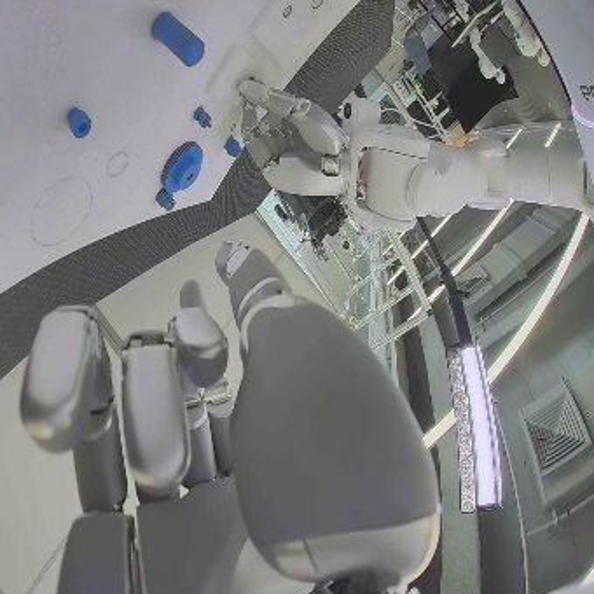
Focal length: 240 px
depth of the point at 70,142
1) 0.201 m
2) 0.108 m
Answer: 2
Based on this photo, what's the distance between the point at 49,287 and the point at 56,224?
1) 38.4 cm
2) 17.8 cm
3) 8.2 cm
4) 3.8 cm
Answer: 3
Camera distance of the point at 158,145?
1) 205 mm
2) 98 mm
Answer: 1
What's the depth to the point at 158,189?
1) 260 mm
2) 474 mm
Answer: 1
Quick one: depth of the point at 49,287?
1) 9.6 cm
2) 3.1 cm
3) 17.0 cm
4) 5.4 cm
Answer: 3
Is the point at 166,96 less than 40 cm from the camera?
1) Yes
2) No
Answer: 1
